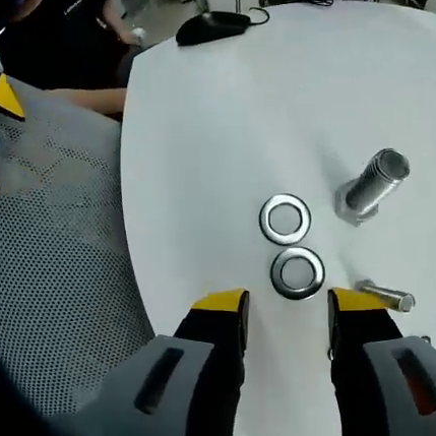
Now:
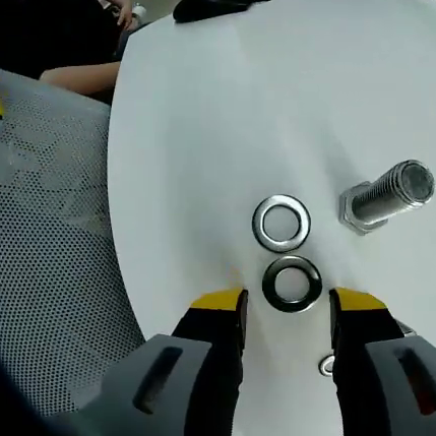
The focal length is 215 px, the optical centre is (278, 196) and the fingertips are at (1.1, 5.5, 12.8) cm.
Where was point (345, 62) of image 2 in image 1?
[334, 75]
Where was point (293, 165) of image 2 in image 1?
[292, 168]
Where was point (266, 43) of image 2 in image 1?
[263, 62]
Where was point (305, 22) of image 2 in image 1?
[297, 41]
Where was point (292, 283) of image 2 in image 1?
[298, 272]
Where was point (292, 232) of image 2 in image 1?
[295, 226]
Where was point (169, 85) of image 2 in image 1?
[177, 103]
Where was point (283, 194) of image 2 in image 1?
[285, 194]
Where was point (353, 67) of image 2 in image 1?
[341, 79]
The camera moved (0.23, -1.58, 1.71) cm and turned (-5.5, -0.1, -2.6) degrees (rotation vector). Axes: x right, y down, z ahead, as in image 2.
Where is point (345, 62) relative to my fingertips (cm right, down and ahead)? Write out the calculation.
Match in image 1: (334, 75)
Lens distortion: too large to triangulate
Depth by eye ≈ 17.0 cm
Right of the camera ≈ 6.4 cm
Down from the camera ≈ -13.0 cm
Offset = (right, down, depth) - fingertips = (6.4, -13.0, 17.0) - (1.1, 5.5, 12.8) = (5.3, -18.5, 4.2) cm
Would the fingertips close on that exact spot? no
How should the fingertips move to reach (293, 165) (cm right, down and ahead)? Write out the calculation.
Match in image 1: (292, 168)
Lens distortion: small
With the camera's turn undone = (292, 168) rotated by (5.5, 0.1, 2.6) degrees = (294, 147)
Parallax in y = 147 - 165 = -18 px
Pixels from centre = 147 - 196 = -49 px
Depth = (focal length · move down - pixels from centre · move ahead) / parallax = (215 · (-1.58) - (-49) · 1.71) / (-18) = (-339.7 - (-83.79)) / (-18) = -255.91 / (-18) = 14.2 cm
Right of the camera = (x - centre x) · depth / focal length = (293 - 278) · 14.2 / 215 = 1.0 cm
Down from the camera = (y - centre y) · depth / focal length = (165 - 196) · 14.2 / 215 = -2.0 cm
Offset = (right, down, depth) - fingertips = (1.0, -2.0, 14.2) - (1.1, 5.5, 12.8) = (-0.1, -7.5, 1.4) cm
Would the fingertips close on that exact spot? no
